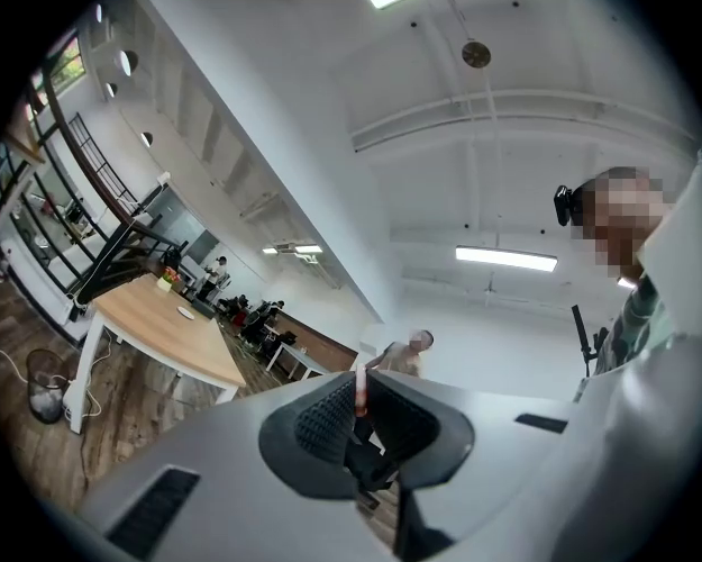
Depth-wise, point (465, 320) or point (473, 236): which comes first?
point (473, 236)
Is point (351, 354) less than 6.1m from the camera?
yes
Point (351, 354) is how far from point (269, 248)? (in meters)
4.3
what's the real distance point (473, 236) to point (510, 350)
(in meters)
2.0
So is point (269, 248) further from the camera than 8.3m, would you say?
no
